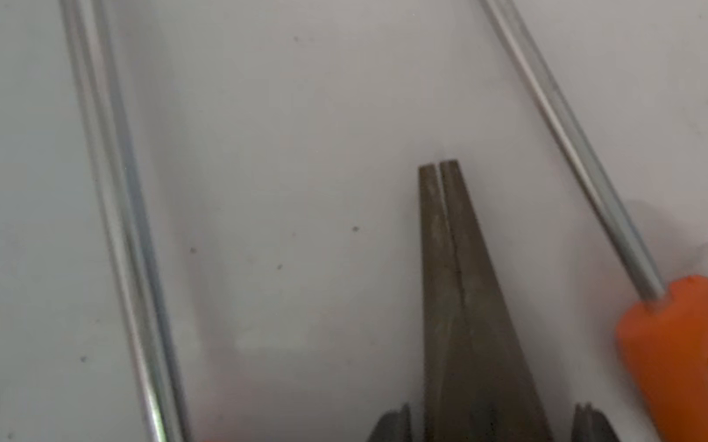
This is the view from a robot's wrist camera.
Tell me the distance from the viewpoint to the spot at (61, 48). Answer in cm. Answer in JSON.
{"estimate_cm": 10.5}

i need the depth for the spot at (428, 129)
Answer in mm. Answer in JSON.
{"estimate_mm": 99}

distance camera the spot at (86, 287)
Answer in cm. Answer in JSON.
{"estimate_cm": 10.9}

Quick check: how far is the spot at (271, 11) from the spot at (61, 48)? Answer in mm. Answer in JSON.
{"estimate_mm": 33}

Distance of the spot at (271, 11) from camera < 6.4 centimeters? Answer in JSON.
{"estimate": false}

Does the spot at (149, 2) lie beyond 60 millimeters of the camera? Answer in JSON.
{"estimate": true}

